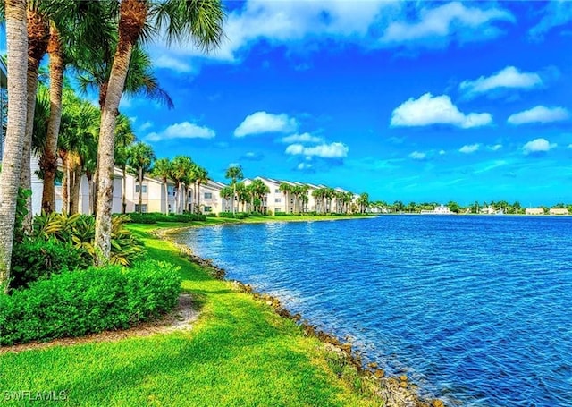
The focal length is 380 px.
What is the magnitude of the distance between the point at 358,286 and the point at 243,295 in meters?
6.98

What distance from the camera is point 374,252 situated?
111 ft

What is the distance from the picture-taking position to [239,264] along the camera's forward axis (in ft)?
81.4

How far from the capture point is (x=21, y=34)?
7648 mm

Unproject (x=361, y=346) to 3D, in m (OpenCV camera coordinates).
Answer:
(2.08, 3.94, 10.55)

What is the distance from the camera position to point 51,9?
426 inches

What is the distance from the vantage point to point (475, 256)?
3291cm

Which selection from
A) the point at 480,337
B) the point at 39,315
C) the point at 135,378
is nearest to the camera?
the point at 135,378

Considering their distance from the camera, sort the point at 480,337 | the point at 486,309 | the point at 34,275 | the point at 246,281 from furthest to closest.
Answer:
the point at 246,281
the point at 486,309
the point at 480,337
the point at 34,275

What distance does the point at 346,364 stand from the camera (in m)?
8.52

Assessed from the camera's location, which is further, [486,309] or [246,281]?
[246,281]

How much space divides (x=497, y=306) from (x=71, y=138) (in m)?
28.2

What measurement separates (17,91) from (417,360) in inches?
430

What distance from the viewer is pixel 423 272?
2403 centimetres

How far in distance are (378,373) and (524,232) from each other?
76.3 metres

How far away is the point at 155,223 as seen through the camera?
55938 millimetres

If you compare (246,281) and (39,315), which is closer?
(39,315)

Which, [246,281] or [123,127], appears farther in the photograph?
[123,127]

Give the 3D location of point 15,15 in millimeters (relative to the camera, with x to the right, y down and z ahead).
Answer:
(-5360, -3721, 7582)

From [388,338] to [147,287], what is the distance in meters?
7.04

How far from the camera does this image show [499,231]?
240 feet

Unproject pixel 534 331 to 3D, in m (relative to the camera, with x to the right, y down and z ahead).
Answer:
(8.10, 4.17, 12.49)

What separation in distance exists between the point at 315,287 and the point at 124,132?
31293 millimetres
